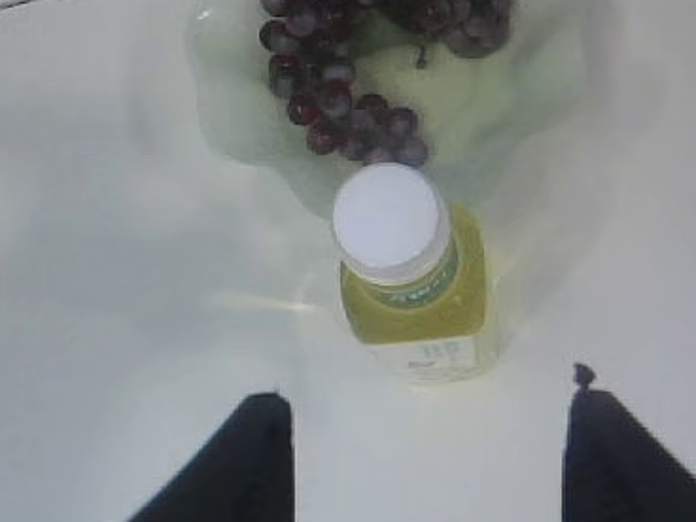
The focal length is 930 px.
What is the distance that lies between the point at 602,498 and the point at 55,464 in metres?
0.487

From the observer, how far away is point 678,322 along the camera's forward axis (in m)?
0.490

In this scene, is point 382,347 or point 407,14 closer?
point 382,347

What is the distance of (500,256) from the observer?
517mm

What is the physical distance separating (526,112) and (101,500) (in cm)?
31.7

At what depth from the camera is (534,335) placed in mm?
502

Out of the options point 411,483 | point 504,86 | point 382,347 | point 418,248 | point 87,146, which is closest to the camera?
point 418,248

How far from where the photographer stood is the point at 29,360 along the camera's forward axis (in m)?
0.557

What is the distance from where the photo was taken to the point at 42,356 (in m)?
0.556

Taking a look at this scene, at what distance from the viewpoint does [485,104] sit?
539 millimetres

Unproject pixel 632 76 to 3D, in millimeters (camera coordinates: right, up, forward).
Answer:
(166, 108, 530)

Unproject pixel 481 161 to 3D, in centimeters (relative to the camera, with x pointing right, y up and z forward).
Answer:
(7.4, 5.5, 51.0)

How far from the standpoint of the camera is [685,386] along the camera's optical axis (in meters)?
0.481

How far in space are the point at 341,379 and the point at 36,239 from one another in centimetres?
20.7

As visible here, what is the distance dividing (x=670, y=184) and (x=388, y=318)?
0.733 ft

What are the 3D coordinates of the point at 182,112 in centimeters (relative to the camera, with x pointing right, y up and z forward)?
(-10.2, 9.2, 58.0)

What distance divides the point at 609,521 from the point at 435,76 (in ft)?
1.554

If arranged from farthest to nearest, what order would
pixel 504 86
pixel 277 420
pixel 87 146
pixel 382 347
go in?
pixel 87 146 → pixel 504 86 → pixel 382 347 → pixel 277 420

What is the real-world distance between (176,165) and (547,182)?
8.78 inches

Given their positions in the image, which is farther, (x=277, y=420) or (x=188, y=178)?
(x=188, y=178)

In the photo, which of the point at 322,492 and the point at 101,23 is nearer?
the point at 322,492

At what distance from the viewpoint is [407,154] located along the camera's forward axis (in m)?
0.526

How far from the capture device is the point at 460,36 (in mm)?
531
